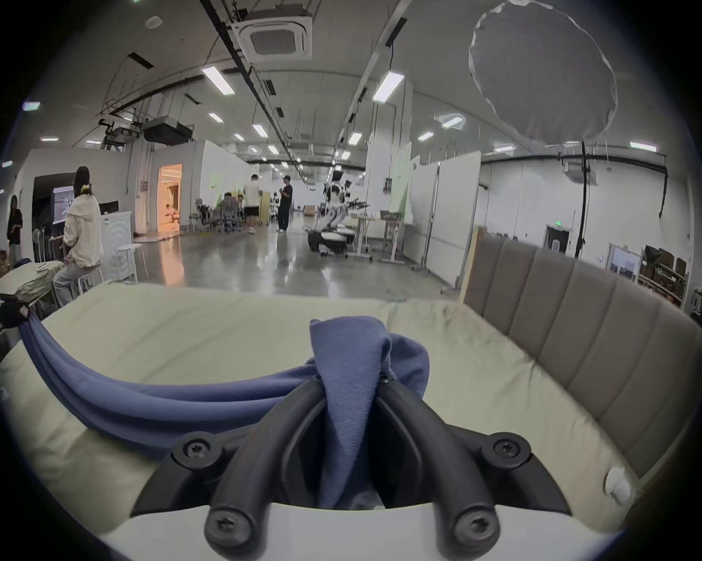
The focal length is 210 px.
Q1. Does pixel (396, 265) or pixel (462, 341) sit farther from the camera? Format: JSON
A1. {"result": "pixel (396, 265)"}

Q2. Camera-to-pixel (272, 157) range in m? Format: JSON
A2. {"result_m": 6.70}

Q3. Tell me the distance from the camera to pixel (346, 287). Give it in m. Format: JSON
A3. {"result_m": 2.32}

Q4. Between pixel (396, 265) and pixel (272, 157), what's the distance in m? Format: JSON
A4. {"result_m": 6.64}

Q5. What is the depth value of pixel (436, 311) in m? Format: JSON
A5. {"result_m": 0.80}

